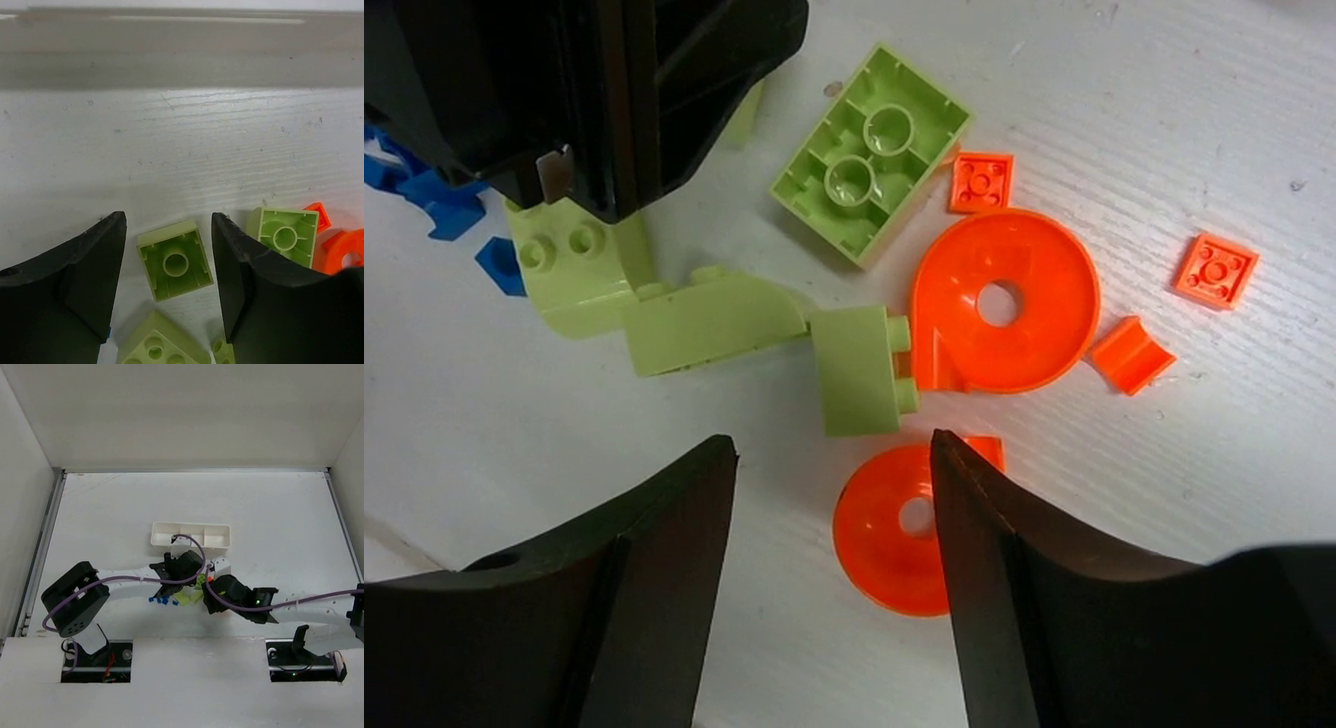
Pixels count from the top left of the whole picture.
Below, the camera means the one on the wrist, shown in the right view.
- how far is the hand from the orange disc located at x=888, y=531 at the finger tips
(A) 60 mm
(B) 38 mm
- B
